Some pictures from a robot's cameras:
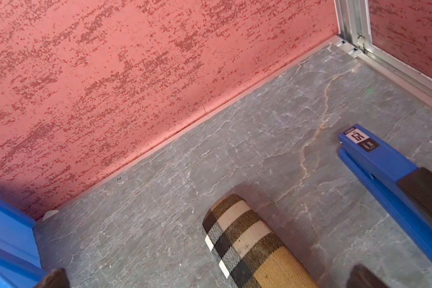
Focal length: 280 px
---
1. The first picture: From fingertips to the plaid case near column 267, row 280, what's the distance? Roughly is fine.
0.18 m away.
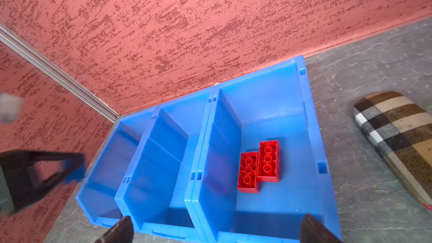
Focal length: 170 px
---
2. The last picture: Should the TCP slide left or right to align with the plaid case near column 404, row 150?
Right!
